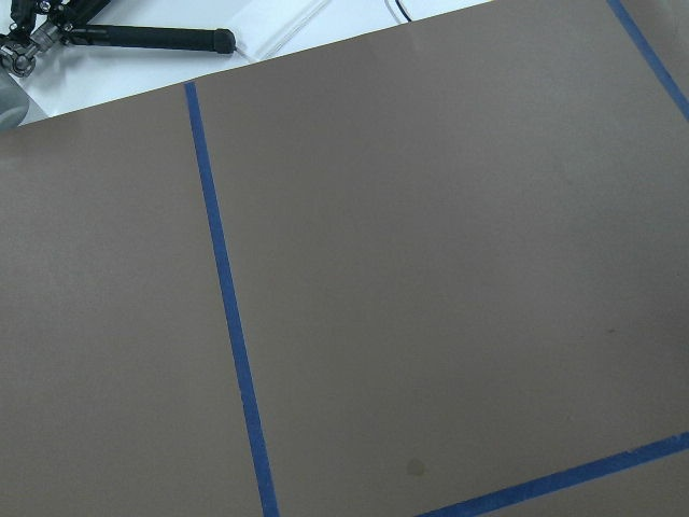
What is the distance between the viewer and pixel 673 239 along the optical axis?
37.7cm

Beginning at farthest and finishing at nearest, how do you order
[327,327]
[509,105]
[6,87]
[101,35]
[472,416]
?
[101,35] → [6,87] → [509,105] → [327,327] → [472,416]

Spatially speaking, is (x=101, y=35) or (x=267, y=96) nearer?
(x=267, y=96)

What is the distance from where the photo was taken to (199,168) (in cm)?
43.0

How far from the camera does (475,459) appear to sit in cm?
33.2

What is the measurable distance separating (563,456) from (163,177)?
374 mm

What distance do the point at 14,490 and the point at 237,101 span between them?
0.35 meters

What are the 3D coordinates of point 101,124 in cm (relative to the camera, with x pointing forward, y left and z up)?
(45.4, 22.1, 12.4)

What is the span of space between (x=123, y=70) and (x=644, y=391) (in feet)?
2.03

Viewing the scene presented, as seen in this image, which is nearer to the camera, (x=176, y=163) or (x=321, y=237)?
(x=321, y=237)

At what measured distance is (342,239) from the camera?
396 millimetres

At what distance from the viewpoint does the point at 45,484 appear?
34.5 centimetres

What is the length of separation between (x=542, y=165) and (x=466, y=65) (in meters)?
0.12

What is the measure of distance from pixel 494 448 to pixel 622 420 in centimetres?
8.8

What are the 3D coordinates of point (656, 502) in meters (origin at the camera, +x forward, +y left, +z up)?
(0.315, -0.197, -0.153)

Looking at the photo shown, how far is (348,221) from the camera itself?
40.2cm

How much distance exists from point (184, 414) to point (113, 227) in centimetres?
16.8

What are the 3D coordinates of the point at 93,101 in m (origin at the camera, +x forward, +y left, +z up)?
(0.586, 0.296, 0.187)

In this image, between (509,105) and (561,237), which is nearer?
(561,237)

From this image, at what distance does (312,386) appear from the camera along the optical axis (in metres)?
0.36

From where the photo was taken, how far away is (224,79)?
46.2cm

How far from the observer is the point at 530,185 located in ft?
1.32

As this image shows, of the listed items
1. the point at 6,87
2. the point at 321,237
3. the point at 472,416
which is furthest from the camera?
the point at 6,87
